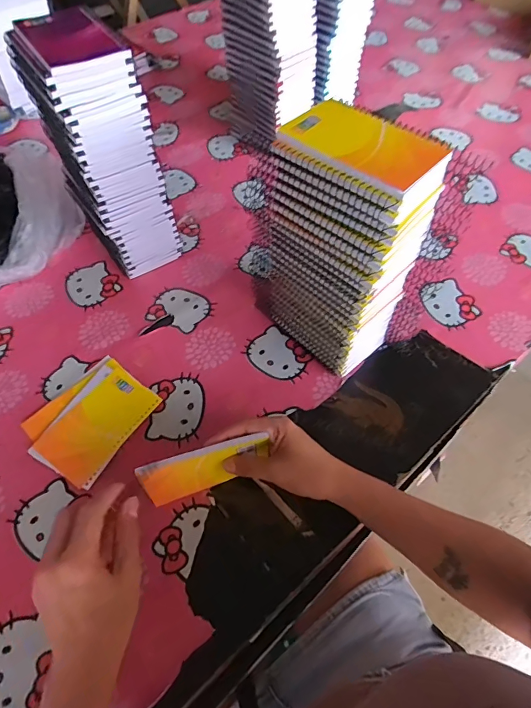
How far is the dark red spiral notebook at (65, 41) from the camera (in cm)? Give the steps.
Endpoints: (29, 59), (127, 44)
Physical size ≈ 10.3 cm
Size in pixels = sqrt((127 - 29)^2 + (59 - 44)^2) = 99 px
Focal length ≈ 430 px
Depth = focal length * physical size / size in pixels = 430 * 10.3 / 99 = 44.7 cm
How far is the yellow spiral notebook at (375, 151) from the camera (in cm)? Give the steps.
Endpoints: (279, 130), (450, 153)
Physical size ≈ 14.8 cm
Size in pixels = sqrt((450 - 279)^2 + (153 - 130)^2) = 173 px
Depth = focal length * physical size / size in pixels = 430 * 14.8 / 173 = 36.8 cm
